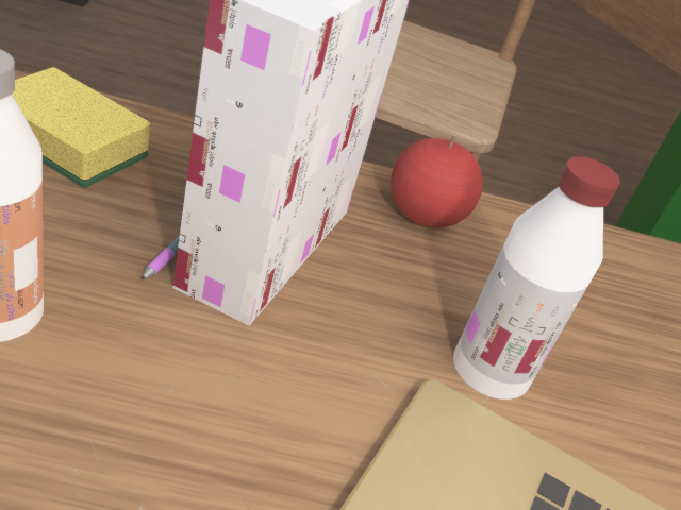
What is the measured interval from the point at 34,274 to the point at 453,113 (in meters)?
1.038

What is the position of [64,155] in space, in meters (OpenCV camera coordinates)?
(-0.197, -0.071, 0.554)

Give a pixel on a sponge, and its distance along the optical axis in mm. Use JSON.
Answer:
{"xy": [80, 128], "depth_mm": 562}

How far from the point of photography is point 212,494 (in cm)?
39.5

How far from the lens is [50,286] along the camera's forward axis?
18.92 inches

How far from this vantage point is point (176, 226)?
552mm

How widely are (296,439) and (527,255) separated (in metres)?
0.166

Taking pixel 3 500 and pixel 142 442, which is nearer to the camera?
pixel 3 500

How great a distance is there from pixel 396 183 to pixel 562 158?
186.4 cm

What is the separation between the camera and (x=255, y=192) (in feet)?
1.423

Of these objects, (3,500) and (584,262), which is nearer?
(3,500)

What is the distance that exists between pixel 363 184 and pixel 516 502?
31.2cm

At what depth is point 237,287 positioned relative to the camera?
1.569 ft

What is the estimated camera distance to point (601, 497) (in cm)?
43.6

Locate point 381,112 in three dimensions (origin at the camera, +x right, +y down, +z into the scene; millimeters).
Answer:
(71, -246, 1326)

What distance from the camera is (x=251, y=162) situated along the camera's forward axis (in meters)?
0.424

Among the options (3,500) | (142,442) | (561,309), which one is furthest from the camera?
(561,309)

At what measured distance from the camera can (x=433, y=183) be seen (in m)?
0.580
